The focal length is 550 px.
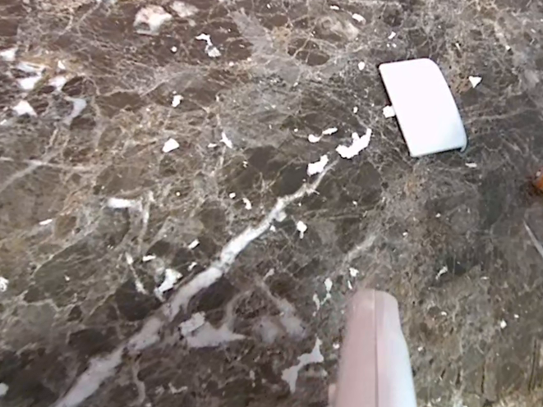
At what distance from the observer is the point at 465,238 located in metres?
0.241

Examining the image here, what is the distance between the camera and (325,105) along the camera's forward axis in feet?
0.831

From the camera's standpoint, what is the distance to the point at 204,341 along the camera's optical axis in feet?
0.665

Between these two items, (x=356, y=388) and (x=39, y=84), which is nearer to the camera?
(x=356, y=388)

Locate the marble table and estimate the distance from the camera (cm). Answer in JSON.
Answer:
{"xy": [30, 126], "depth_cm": 22.1}

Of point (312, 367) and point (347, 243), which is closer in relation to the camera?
point (312, 367)

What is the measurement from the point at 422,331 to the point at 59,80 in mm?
170

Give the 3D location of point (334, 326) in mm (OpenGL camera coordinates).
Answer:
(26, -44, -214)

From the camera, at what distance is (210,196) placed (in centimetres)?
22.4

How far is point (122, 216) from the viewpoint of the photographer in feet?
0.704

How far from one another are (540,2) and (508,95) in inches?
3.35

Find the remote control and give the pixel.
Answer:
(375,381)

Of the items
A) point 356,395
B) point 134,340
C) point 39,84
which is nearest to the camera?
point 356,395

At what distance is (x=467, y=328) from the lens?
0.737ft

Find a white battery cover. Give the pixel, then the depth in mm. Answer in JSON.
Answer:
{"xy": [422, 107], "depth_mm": 259}

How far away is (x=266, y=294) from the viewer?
0.701 feet

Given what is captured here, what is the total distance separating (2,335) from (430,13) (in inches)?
9.44

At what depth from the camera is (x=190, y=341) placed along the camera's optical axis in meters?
0.202

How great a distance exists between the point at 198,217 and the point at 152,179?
0.022 m

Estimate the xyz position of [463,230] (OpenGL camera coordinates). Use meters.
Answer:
(0.088, -0.012, -0.243)
